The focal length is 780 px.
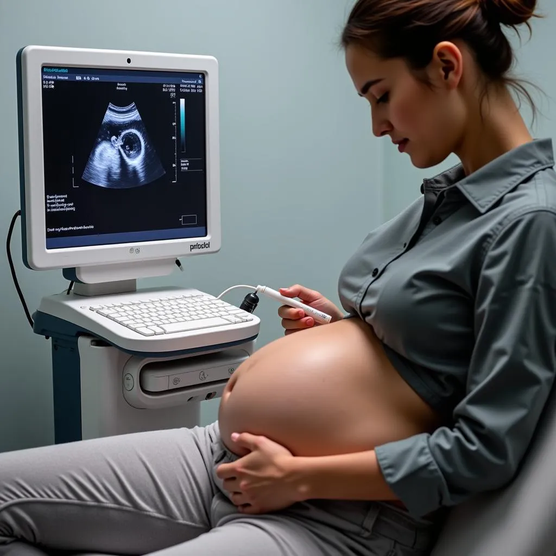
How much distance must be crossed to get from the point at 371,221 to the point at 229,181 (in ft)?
2.09

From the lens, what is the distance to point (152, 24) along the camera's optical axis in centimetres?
216

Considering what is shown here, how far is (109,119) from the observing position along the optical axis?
167cm

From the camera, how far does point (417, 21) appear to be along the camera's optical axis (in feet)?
3.56

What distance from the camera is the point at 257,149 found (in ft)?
7.97

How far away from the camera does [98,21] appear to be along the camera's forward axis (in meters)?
2.06

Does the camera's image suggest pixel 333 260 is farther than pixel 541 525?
Yes

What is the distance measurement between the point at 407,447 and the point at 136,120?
3.35 feet

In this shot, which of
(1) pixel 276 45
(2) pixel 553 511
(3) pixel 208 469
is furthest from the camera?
(1) pixel 276 45

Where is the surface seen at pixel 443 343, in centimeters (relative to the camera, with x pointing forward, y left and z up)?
(106, -23, -9)

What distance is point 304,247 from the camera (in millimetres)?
2598

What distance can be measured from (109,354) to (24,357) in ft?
1.94

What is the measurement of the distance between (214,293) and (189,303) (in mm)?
665

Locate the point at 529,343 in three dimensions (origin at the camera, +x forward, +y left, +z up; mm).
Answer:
(959, -310, -81)

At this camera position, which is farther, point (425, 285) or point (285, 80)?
point (285, 80)

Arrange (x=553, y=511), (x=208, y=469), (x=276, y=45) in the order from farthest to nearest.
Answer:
(x=276, y=45), (x=208, y=469), (x=553, y=511)

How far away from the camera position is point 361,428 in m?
1.09

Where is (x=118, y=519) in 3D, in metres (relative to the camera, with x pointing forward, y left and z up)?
(1.18, 0.24, -0.37)

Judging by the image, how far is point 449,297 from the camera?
41.4 inches

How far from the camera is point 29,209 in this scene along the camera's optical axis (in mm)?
1574

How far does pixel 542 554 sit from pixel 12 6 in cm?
171

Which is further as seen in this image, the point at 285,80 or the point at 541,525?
the point at 285,80

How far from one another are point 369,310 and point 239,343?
543 millimetres
